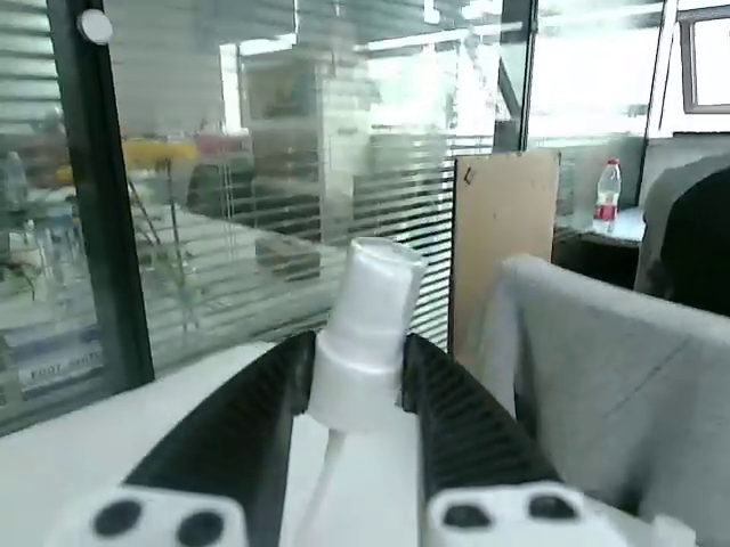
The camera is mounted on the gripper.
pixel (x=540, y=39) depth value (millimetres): 1112
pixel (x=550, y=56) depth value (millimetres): 1149
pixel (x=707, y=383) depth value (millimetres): 367
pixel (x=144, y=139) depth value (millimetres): 600
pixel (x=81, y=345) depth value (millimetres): 605
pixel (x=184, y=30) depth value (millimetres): 606
